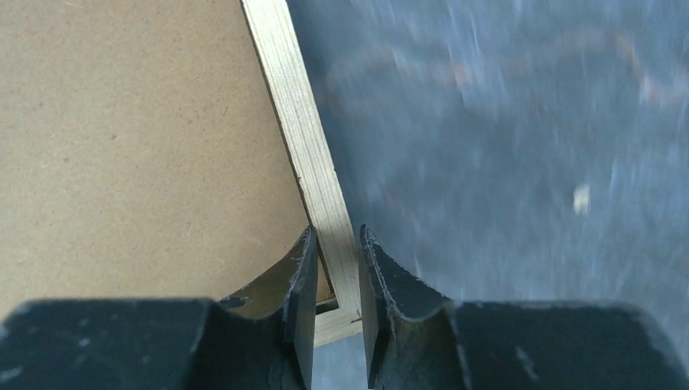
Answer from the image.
1. Which is closest to the camera between point (432, 296) and point (192, 126)? Tell me briefly.
Point (432, 296) is nearer the lens.
2. I wonder if point (604, 192) is further away from the camera than point (311, 53).
yes
3. Please give distance of point (432, 296) from point (311, 53). [mm] Tell me briefly.
About 115 millimetres.
